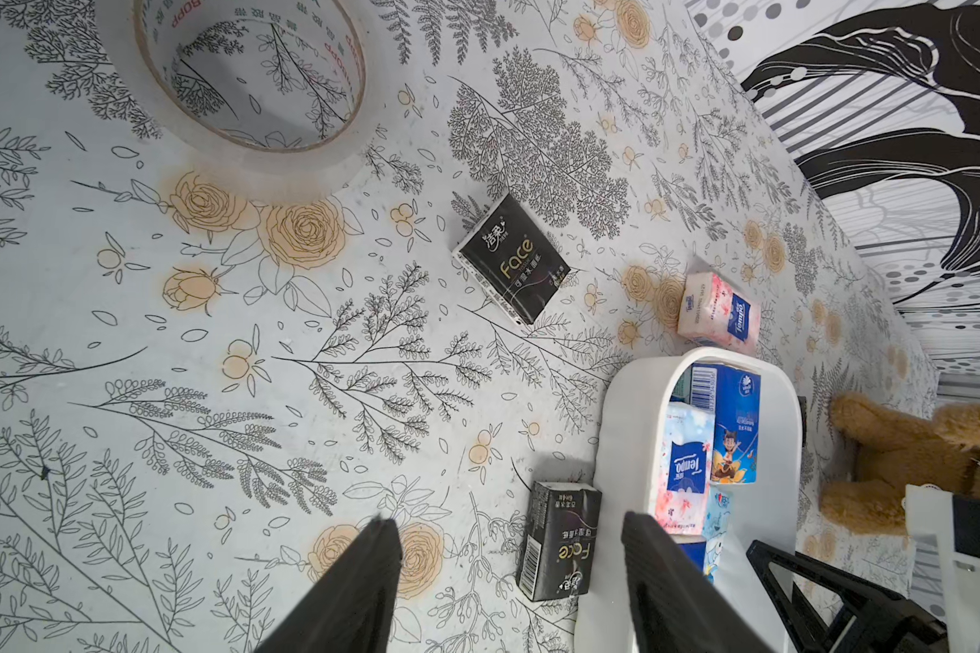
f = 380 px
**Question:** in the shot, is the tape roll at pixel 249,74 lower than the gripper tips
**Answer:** No.

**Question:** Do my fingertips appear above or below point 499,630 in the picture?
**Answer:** In the picture, the fingertips are above point 499,630.

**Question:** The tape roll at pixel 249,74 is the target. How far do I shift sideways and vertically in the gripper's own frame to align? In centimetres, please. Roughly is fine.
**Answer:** Shift 13 centimetres to the left and 10 centimetres up.

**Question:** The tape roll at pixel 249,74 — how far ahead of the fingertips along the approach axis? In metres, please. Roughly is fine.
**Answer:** Still 0.16 metres.

